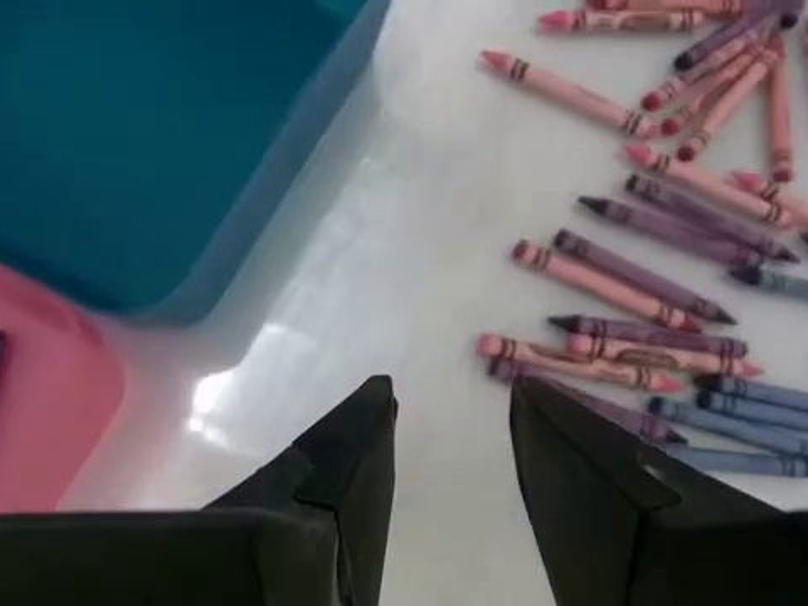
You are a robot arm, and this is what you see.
From this camera angle, which side of the grey-blue crayon at pixel (761, 436) should you avoid searching to find the purple crayon at pixel (583, 249): right or left? right
A horizontal scan of the image sees the grey-blue crayon at pixel (761, 436) before the purple crayon at pixel (583, 249). At which edge, left or right, does the scan finish? left
